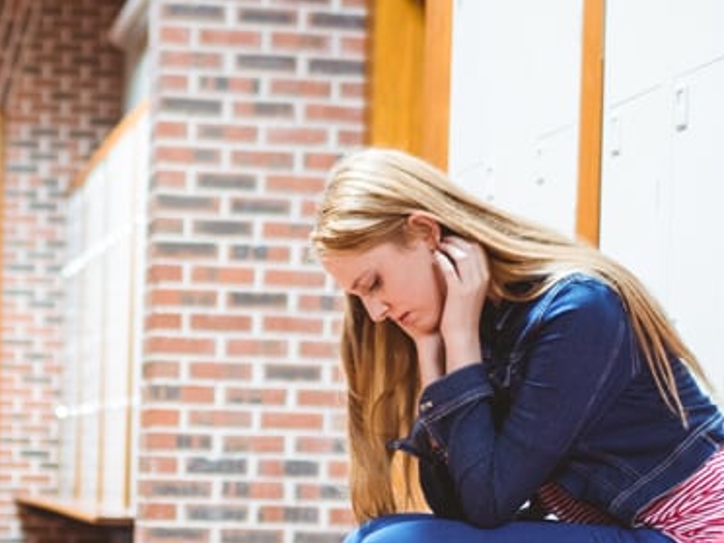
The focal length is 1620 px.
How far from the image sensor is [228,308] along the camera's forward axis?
5.34 m

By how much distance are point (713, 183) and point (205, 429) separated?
2517 millimetres

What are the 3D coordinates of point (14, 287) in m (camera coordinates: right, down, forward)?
(-2.05, 0.08, 9.48)

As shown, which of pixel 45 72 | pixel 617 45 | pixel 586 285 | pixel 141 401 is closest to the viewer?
pixel 586 285

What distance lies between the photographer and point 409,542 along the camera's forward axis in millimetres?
2405

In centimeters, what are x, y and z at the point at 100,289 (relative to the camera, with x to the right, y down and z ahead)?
(-130, 8, 804)

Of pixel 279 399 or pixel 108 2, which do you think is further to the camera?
pixel 108 2

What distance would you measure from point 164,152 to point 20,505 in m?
4.63

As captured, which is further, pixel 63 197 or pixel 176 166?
pixel 63 197

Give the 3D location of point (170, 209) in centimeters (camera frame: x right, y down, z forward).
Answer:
(-62, -21, 530)

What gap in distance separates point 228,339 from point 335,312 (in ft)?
1.28

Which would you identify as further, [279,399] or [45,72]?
[45,72]

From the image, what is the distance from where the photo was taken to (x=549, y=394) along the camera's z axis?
2.36 metres

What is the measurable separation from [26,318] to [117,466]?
8.41 ft

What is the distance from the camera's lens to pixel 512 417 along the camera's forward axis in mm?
2388

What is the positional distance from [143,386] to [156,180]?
678 mm

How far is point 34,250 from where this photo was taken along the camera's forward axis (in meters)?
9.52

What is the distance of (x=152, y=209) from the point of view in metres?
5.31

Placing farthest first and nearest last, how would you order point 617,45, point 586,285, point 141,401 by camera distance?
1. point 141,401
2. point 617,45
3. point 586,285

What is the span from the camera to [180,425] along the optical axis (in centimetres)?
526

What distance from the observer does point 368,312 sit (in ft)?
8.59

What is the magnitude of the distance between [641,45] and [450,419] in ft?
4.22

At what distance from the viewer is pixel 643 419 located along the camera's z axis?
248cm
